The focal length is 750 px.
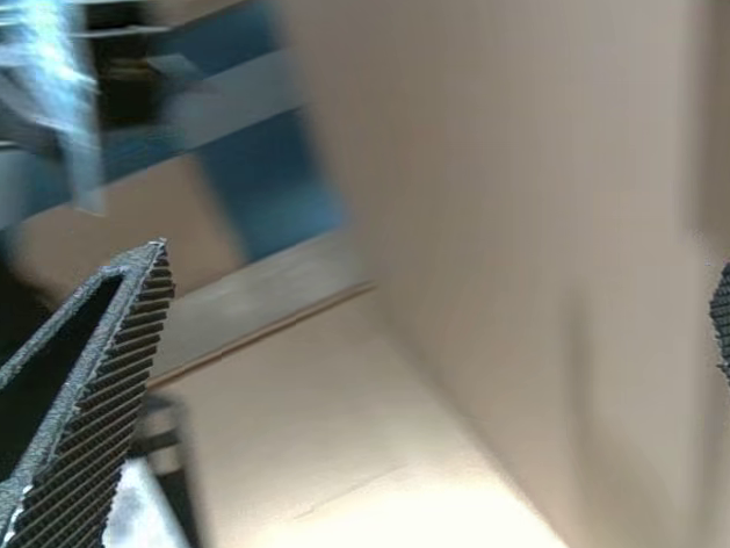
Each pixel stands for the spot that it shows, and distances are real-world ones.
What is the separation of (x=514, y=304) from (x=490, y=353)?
0.518 ft

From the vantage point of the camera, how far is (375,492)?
116.8 centimetres

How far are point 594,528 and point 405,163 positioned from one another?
0.482 m

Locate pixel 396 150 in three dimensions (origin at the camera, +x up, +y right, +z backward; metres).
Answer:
(0.144, 0.034, -0.885)

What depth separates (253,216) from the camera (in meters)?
1.678

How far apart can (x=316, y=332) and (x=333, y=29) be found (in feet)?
2.350

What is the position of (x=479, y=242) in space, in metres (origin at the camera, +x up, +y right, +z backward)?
(0.033, 0.117, -0.778)

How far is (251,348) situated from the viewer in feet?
4.944

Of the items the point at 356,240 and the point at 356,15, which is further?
the point at 356,240

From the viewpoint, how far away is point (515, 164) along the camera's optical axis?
0.625 meters

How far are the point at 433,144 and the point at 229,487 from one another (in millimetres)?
781

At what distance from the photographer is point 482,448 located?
1161mm

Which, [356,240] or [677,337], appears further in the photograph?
[356,240]

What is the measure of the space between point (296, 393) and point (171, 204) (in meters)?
0.540

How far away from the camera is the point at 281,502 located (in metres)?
1.223

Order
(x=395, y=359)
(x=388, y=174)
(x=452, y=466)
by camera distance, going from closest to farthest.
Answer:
1. (x=388, y=174)
2. (x=452, y=466)
3. (x=395, y=359)

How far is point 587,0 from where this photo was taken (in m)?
0.447

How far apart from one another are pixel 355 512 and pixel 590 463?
490 millimetres

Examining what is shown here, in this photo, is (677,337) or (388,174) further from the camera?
(388,174)

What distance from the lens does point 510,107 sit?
0.588 m

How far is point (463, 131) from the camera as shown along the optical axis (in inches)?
27.21

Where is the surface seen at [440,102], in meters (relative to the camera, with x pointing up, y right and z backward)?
(0.159, 0.068, -0.704)

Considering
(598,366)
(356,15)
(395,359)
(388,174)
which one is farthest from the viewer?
(395,359)
